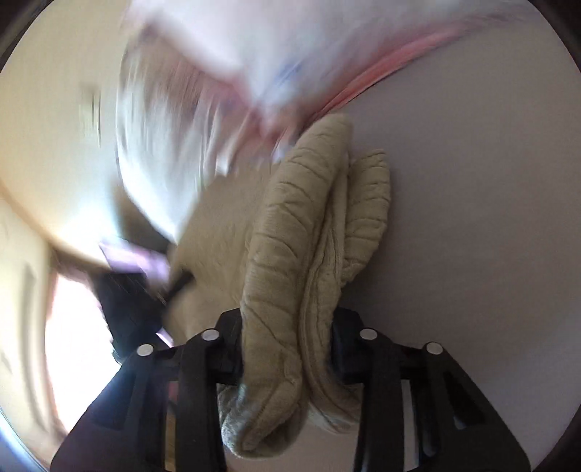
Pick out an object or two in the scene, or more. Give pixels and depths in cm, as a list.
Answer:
- pillows [225,65]: 20.9 cm
- sweater [286,232]: 9.1 cm
- bedsheet [472,217]: 7.7 cm

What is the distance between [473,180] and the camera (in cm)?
7.7

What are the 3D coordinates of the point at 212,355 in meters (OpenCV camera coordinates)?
(-0.029, 0.043, 0.070)

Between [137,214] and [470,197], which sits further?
[137,214]

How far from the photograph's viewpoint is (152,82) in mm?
209

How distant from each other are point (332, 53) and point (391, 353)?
8.38 inches

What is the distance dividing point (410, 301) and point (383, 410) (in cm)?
6.3

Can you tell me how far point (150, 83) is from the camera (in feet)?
0.686

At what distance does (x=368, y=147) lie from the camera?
0.145 metres

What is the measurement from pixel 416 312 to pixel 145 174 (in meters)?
0.454

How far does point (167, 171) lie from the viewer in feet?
1.080

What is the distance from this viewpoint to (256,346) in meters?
0.077

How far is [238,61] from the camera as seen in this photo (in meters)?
0.167

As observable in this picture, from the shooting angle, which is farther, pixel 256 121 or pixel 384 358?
pixel 256 121

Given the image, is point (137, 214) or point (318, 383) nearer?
point (318, 383)

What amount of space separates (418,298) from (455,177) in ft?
0.205

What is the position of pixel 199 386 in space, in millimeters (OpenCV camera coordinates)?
(-27, 44, 52)

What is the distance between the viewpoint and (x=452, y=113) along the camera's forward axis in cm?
8.8
